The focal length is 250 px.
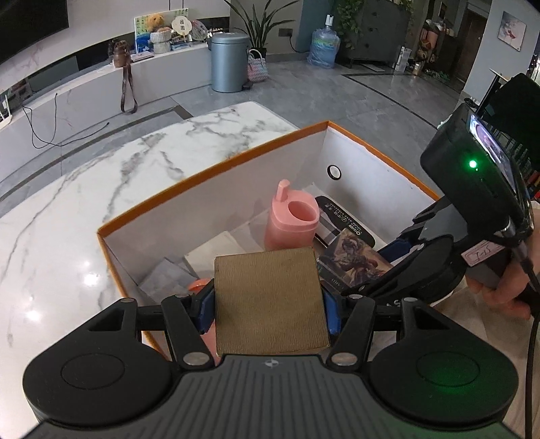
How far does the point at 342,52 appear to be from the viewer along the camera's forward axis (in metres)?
2.162

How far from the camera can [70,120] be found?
1060 mm

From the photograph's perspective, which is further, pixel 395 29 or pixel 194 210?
pixel 395 29

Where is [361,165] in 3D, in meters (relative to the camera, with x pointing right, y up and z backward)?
(0.115, 0.076, -0.301)

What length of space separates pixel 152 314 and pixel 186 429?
0.059m

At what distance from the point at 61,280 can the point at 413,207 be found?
0.465 metres

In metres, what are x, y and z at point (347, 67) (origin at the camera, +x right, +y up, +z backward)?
(0.821, 1.701, -2.248)

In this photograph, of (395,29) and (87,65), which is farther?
(395,29)

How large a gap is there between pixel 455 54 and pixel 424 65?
121.4cm

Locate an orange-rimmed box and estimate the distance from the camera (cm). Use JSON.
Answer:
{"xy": [209, 172], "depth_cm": 22.2}

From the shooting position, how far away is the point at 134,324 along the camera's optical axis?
71mm

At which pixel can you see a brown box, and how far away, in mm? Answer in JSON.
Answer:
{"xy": [270, 300], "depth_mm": 122}

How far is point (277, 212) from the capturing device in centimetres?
25.5

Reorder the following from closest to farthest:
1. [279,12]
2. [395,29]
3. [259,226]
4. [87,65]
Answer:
[259,226]
[87,65]
[279,12]
[395,29]

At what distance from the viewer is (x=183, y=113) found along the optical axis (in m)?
1.302

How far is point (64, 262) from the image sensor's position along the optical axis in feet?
0.861

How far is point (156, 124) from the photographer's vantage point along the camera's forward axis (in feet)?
3.999

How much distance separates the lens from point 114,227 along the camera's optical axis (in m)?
0.180

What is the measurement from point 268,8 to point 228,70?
834 millimetres
